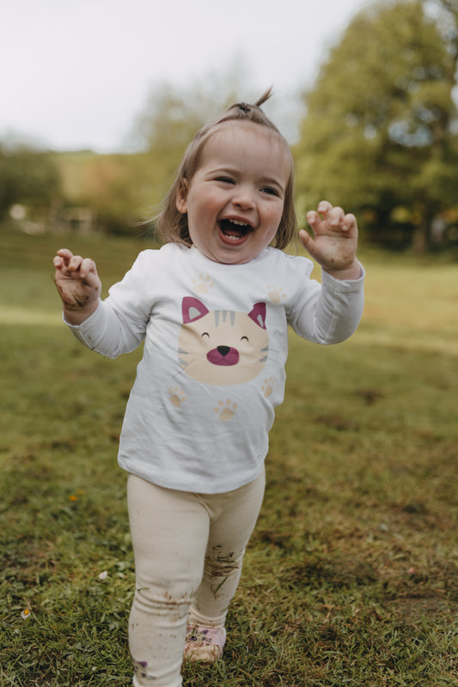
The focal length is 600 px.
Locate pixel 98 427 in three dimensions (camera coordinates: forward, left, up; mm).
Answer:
(3924, 850, -545)

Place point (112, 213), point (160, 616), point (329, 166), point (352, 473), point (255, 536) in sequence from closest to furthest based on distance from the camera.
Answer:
point (160, 616), point (255, 536), point (352, 473), point (329, 166), point (112, 213)

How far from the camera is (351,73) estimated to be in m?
24.5

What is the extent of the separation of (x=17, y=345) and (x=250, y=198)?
5242 mm

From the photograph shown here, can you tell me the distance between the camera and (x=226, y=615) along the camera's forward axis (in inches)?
82.2

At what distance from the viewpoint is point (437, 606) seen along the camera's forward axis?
2260 millimetres

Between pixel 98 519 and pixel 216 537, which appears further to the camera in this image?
pixel 98 519

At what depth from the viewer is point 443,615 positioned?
86.3 inches

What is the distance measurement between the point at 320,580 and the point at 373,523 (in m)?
0.58

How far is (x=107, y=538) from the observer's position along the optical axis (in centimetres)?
258

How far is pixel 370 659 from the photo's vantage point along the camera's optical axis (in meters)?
1.97

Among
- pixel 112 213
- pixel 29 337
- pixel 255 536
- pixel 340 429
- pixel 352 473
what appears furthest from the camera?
pixel 112 213

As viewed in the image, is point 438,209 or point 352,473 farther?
point 438,209

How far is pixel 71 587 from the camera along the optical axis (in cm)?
224

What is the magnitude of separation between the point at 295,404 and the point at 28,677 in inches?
128

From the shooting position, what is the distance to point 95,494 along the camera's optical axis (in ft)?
9.71

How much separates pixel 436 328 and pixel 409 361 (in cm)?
341

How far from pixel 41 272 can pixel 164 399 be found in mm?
16266

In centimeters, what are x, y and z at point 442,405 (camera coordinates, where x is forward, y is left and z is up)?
(504, -178, -52)

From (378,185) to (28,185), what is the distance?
16859 mm

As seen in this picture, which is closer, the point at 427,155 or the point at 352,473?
the point at 352,473

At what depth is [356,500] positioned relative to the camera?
10.1ft

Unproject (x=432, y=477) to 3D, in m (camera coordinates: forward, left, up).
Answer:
(3.46, -1.17, -0.77)
